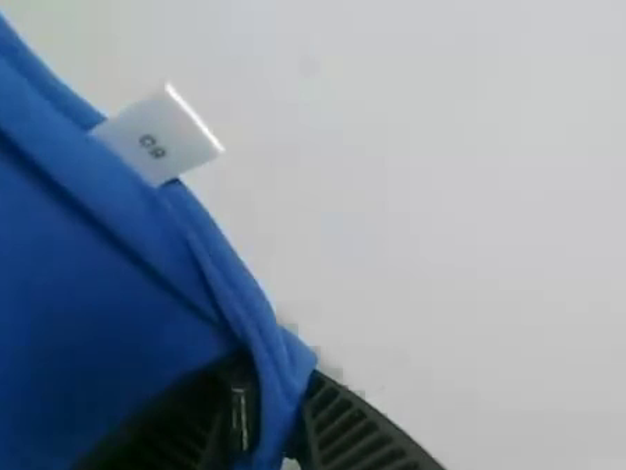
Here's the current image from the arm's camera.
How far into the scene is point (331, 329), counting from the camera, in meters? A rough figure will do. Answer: 0.42 m
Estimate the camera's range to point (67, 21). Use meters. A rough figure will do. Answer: 0.33 m
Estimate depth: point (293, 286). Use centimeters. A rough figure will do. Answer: 41 cm
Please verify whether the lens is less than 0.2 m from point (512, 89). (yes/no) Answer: no
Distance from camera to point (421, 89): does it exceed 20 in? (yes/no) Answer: no
